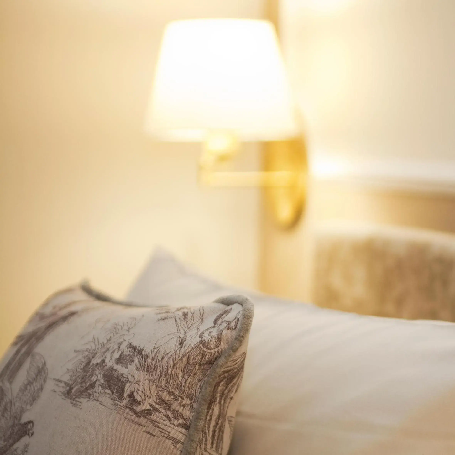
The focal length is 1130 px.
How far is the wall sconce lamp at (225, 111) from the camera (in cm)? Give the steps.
Edge pixels: (273, 26), (273, 219)
Actual size ≈ 25.3 cm
Size in the image = 219 - 26 = 193 px
Depth = focal length · actual size / size in the image = 1130 · 25.3 / 193 = 148.1 cm
